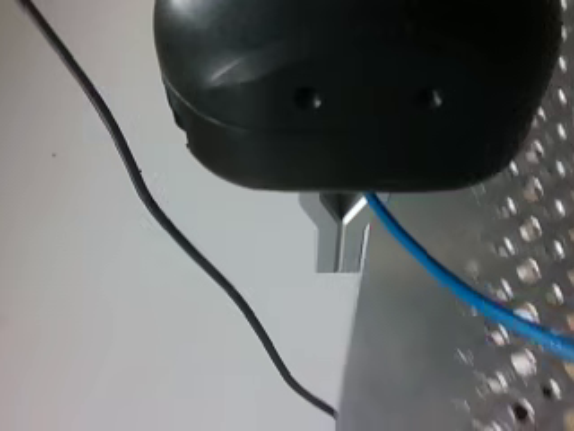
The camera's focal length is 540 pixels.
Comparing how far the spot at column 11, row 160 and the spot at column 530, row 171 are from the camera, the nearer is the spot at column 530, row 171.
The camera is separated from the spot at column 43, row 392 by 102.3 centimetres.
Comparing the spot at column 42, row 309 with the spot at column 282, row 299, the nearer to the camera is the spot at column 282, row 299.
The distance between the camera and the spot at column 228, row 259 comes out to 102.3 centimetres.
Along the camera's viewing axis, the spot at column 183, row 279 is 104.2 centimetres out.
